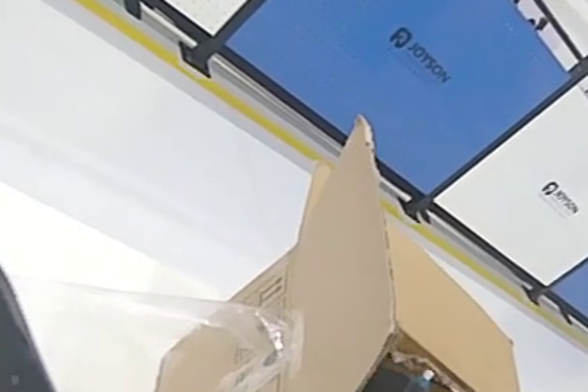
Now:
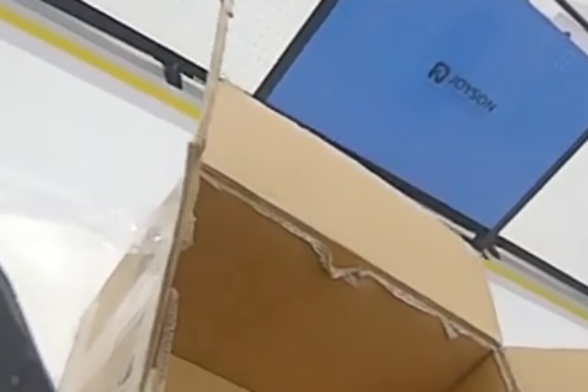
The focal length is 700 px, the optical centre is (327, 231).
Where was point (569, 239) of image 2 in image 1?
[497, 213]
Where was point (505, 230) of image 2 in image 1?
[440, 198]
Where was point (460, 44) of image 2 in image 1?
[421, 9]
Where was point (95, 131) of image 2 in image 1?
[54, 59]
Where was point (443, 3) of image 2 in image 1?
out of view
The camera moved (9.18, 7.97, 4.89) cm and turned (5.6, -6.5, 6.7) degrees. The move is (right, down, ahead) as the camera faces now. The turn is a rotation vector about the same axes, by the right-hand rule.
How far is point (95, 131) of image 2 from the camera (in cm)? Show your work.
Same point in image 1: (54, 59)
Lens distortion: small
Corrected for the turn = (54, 59) rotated by (-5.6, 6.5, -6.7) degrees = (132, 162)
Parallax in x = 132 - 95 = 37 px
Pixels from centre = 132 - 327 = -195 px
Depth = (focal length * move right - pixels from centre * move ahead) / parallax = (700 * 9.18 - (-195) * 4.89) / 37 = (6426 - (-953.55)) / 37 = 7379.55 / 37 = 199.4 cm
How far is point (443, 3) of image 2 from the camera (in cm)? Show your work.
Same point in image 1: out of view, so can't triangulate
Estimated depth ~ 267.7 cm
